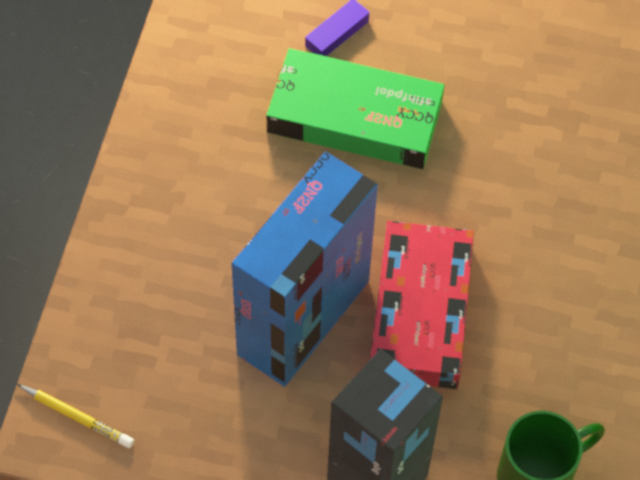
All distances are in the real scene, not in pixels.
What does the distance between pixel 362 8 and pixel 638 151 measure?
0.355 m

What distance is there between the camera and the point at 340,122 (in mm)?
1964

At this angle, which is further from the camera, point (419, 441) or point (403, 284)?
point (403, 284)

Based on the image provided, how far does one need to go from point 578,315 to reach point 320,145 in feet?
1.128

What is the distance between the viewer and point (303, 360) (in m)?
1.856

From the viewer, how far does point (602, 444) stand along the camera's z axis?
71.97 inches

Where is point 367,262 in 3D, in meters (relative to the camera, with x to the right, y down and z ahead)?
(0.049, 0.023, 1.861)

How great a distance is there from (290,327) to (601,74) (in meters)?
0.537

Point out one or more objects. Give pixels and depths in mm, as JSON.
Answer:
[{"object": "pen", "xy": [79, 416], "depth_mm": 1822}]

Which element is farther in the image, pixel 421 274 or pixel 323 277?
pixel 421 274

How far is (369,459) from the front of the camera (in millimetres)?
1666

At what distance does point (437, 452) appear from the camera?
182.1 cm

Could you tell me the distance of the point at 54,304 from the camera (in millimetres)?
1893

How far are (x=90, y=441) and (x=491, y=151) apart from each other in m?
0.550

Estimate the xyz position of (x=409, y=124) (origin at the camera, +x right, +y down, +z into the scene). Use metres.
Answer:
(0.098, -0.127, 1.964)

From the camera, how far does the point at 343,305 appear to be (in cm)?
187.4

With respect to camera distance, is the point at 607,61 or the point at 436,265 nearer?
the point at 436,265

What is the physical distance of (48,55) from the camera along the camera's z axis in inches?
123.24
